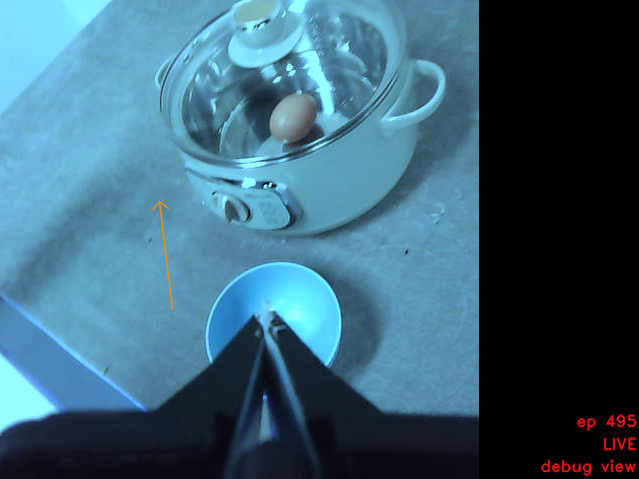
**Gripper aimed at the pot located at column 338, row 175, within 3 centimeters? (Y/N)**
N

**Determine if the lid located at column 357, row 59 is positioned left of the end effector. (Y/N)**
N

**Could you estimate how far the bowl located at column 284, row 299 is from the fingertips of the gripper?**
30.0 centimeters

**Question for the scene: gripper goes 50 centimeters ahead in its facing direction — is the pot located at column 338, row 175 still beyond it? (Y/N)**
N

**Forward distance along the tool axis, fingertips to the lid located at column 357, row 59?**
39.8 centimeters

